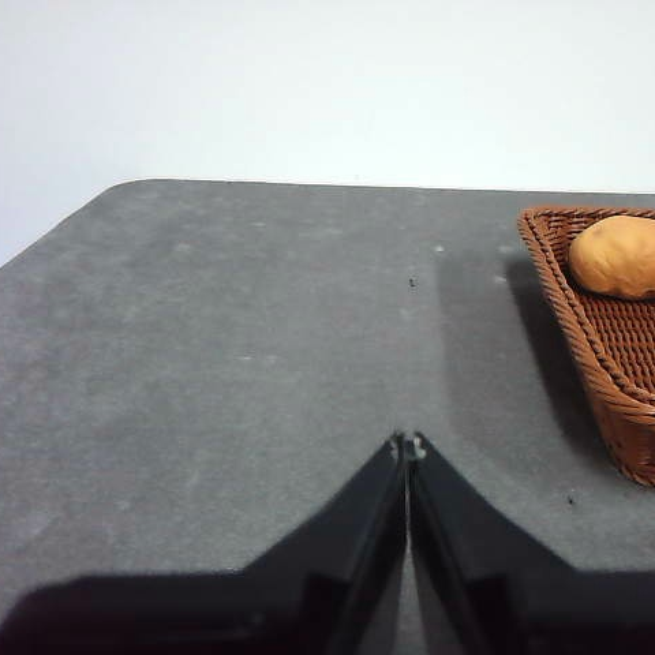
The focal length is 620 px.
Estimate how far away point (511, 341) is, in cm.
43.9
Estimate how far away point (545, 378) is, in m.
0.400
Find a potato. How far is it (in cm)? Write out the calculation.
Location: (629, 258)
Edge pixels: (628, 299), (640, 218)
Size in pixels = sqrt((640 - 628)**2 + (299 - 218)**2) = 82 px
Physical size ~ 6.0 cm
Distance = focal length * physical size / size in pixels = 620 * 6.0 / 82 = 45.4 cm
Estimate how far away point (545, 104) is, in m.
0.724
